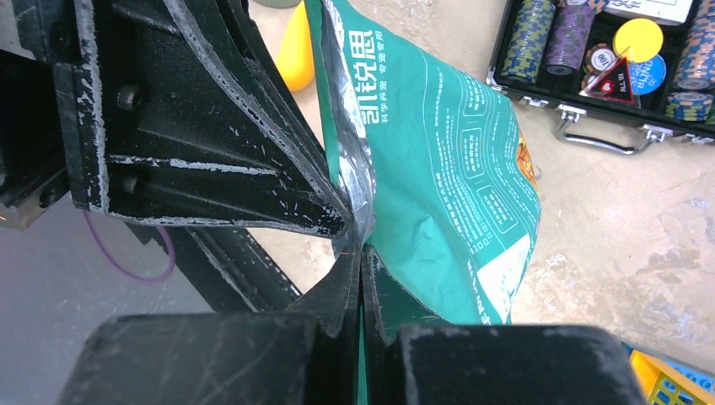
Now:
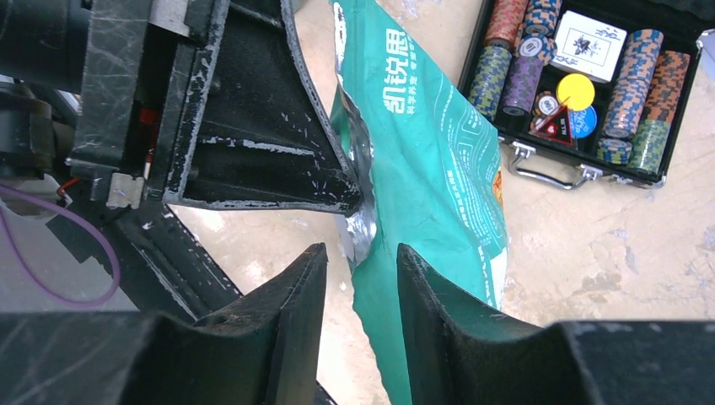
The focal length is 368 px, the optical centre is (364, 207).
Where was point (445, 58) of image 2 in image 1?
[480, 19]
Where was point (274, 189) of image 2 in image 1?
moved
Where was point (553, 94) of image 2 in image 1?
[609, 45]
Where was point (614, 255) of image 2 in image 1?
[690, 228]
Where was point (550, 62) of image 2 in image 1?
[604, 8]
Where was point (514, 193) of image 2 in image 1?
[563, 162]
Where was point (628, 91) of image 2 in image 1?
[708, 32]
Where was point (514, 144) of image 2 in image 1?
[560, 108]
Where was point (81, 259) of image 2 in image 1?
[144, 241]
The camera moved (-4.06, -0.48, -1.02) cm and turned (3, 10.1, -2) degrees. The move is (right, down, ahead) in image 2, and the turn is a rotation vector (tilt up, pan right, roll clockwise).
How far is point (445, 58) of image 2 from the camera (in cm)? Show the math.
Same point in image 1: (480, 19)
Lens distortion: small
Without the rotation = (480, 19) rotated by (-3, -10.1, 2) degrees = (416, 52)
Shift in x = 416 - 445 = -29 px
Pixels from centre = 416 - 364 = 52 px
Depth = (focal length · move right - pixels from centre · move ahead) / shift = (368 · (-4.06) - 52 · (-1.02)) / (-29) = (-1494.08 - (-53.04)) / (-29) = -1441.04 / (-29) = 49.7 cm
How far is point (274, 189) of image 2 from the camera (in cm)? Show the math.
Same point in image 1: it moved, so can't triangulate
Estimated depth ≈ 14.2 cm
